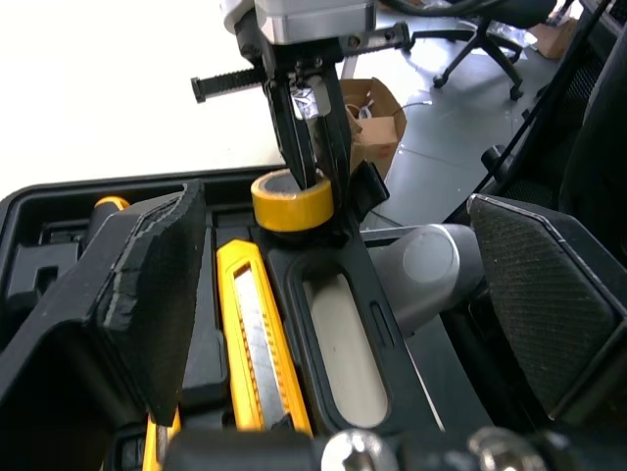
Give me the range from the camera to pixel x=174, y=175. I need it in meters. That's 0.273 m.
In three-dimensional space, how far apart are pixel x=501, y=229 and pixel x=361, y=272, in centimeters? That's roughly 14.5 cm.
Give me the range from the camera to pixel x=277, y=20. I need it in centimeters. Maybe 15.2 cm.
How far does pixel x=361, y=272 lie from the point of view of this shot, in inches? Maybe 9.0 in.
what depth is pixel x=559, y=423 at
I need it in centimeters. Close to 6.9 cm.
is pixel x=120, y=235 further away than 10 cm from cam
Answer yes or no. no
